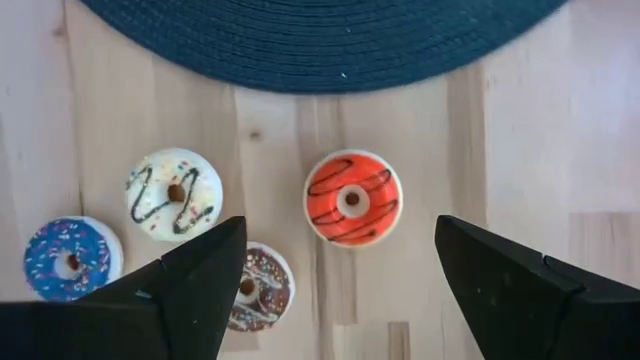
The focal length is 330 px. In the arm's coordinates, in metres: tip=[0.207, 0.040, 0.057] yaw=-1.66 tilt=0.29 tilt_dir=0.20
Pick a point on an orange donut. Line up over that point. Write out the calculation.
Orange donut: pixel (352, 198)
Spot straight below the gripper: (349, 209)
Gap right in the picture ≈ 0.002 m
Gap up in the picture ≈ 0.005 m
Picture right, in the arm's axes = (cos(yaw), sin(yaw)) = (cos(-1.66), sin(-1.66)) = (-0.089, -0.996)
Picture up, in the arm's axes = (-sin(yaw), cos(yaw)) = (0.996, -0.089)
Move = gap right · picture right + gap up · picture up = 0.002 · (-0.089, -0.996) + 0.005 · (0.996, -0.089) = (0.005, -0.002) m
Goal = tip + move = (0.207, 0.040) + (0.005, -0.002) = (0.212, 0.038) m
Distance to move = √(0.005² + (-0.002)²) = 0.005 m
Lined up before moving (within 0.02 m)? 0.005 < 0.02, so yes
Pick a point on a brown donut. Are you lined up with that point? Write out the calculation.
Brown donut: pixel (261, 285)
Spot straight below the gripper: (349, 209)
Gap right in the picture ≈ -0.045 m
Gap up in the picture ≈ -0.040 m
Picture right, in the arm's axes = (cos(yaw), sin(yaw)) = (cos(-1.66), sin(-1.66)) = (-0.089, -0.996)
Picture up, in the arm's axes = (-sin(yaw), cos(yaw)) = (0.996, -0.089)
Move = gap right · picture right + gap up · picture up = -0.045 · (-0.089, -0.996) + (-0.040) · (0.996, -0.089) = (-0.036, 0.048) m
Goal = tip + move = (0.207, 0.040) + (-0.036, 0.048) = (0.171, 0.088) m
Distance to move = √((-0.036)² + 0.048²) = 0.060 m
Lined up (within 0.02 m)? 0.060 ≥ 0.02, so no
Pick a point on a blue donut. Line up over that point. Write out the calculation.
Blue donut: pixel (73, 257)
Spot straight below the gripper: (349, 209)
Gap right in the picture ≈ -0.146 m
Gap up in the picture ≈ -0.028 m
Picture right, in the arm's axes = (cos(yaw), sin(yaw)) = (cos(-1.66), sin(-1.66)) = (-0.089, -0.996)
Picture up, in the arm's axes = (-sin(yaw), cos(yaw)) = (0.996, -0.089)
Move = gap right · picture right + gap up · picture up = -0.146 · (-0.089, -0.996) + (-0.028) · (0.996, -0.089) = (-0.015, 0.148) m
Goal = tip + move = (0.207, 0.040) + (-0.015, 0.148) = (0.192, 0.188) m
Distance to move = √((-0.015)² + 0.148²) = 0.149 m
Lined up before moving (within 0.02 m)? 0.149 ≥ 0.02, so no
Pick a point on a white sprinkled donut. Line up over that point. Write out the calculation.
White sprinkled donut: pixel (172, 193)
Spot straight below the gripper: (349, 209)
Gap right in the picture ≈ -0.093 m
Gap up in the picture ≈ 0.007 m
Picture right, in the arm's axes = (cos(yaw), sin(yaw)) = (cos(-1.66), sin(-1.66)) = (-0.089, -0.996)
Picture up, in the arm's axes = (-sin(yaw), cos(yaw)) = (0.996, -0.089)
Move = gap right · picture right + gap up · picture up = -0.093 · (-0.089, -0.996) + 0.007 · (0.996, -0.089) = (0.015, 0.092) m
Goal = tip + move = (0.207, 0.040) + (0.015, 0.092) = (0.222, 0.132) m
Distance to move = √(0.015² + 0.092²) = 0.093 m
Lined up before moving (within 0.02 m)? 0.093 ≥ 0.02, so no
